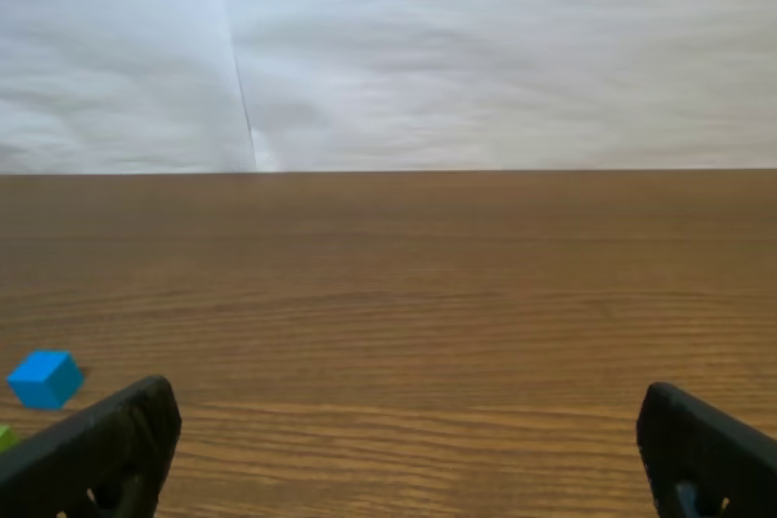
how far do the fingers have to go forward to get to the small blue cube

approximately 158 mm

You're trying to reach the small blue cube. Move left or right?

left

